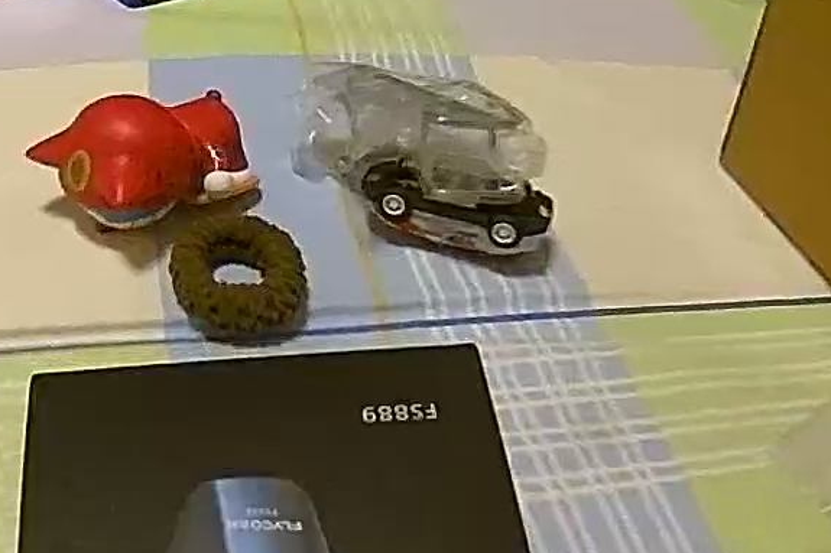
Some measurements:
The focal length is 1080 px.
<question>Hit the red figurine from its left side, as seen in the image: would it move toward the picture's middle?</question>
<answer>yes</answer>
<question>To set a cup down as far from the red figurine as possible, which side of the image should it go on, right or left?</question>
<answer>right</answer>
